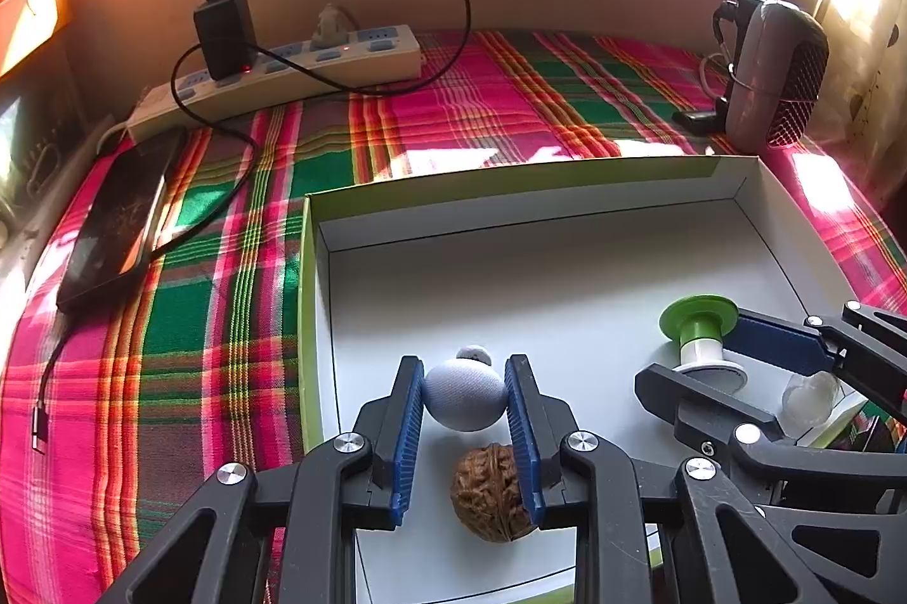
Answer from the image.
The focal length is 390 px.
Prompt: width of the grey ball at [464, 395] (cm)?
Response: about 2.3 centimetres

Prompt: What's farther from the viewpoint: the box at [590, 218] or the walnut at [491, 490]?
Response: the box

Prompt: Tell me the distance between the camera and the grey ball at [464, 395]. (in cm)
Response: about 10.6 centimetres

